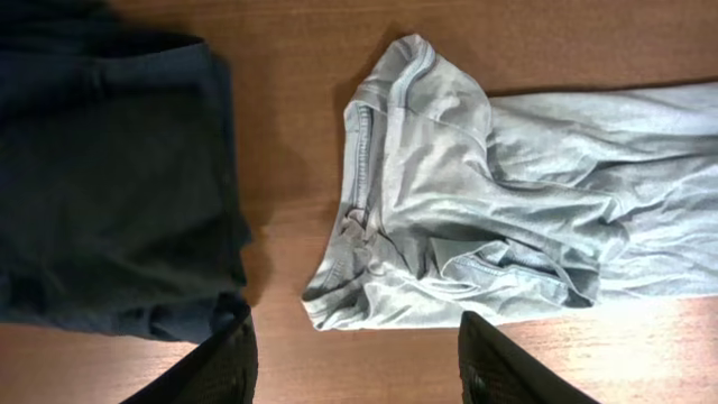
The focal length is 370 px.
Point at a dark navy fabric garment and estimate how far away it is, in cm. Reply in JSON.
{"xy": [126, 231], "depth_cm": 24.3}
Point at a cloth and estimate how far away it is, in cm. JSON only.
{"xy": [530, 203], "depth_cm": 29.7}
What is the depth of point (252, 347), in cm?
9.3
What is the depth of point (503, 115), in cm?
28.7
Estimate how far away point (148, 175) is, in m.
0.239
